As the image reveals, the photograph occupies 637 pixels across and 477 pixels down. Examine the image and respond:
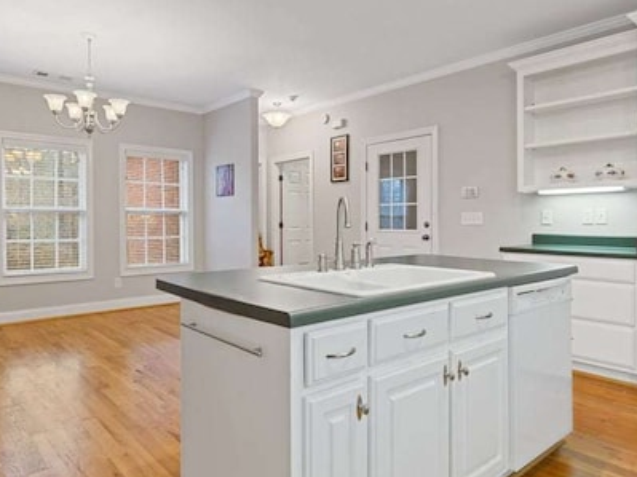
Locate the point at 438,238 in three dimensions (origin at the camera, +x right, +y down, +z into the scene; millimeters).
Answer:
(1225, -9, 4997)

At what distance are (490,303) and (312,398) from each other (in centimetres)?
97

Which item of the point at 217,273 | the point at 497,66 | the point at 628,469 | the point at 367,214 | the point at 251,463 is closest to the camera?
the point at 251,463

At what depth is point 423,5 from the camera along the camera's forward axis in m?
3.43

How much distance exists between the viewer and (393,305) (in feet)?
4.92

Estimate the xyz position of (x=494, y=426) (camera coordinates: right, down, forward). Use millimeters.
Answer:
(689, 745, 1959)

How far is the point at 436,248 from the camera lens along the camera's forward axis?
5008mm

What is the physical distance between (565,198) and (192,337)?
12.1ft

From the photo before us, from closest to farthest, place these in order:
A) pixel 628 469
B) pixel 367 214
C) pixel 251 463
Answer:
1. pixel 251 463
2. pixel 628 469
3. pixel 367 214

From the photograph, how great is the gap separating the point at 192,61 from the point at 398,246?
2.95 m

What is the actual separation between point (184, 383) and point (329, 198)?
4.70 m

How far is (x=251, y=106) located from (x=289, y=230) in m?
2.12

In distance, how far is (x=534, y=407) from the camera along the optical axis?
86.3 inches

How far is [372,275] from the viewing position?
7.19 feet

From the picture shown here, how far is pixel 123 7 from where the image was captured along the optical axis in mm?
3263

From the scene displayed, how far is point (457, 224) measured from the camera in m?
4.83

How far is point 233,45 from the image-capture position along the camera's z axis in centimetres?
410

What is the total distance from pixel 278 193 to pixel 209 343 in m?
5.71

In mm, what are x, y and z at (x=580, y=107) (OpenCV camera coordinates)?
(2130, -1082, 3997)

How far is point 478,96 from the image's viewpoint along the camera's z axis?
15.2 feet

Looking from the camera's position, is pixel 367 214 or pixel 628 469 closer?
pixel 628 469

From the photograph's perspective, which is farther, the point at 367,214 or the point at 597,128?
the point at 367,214
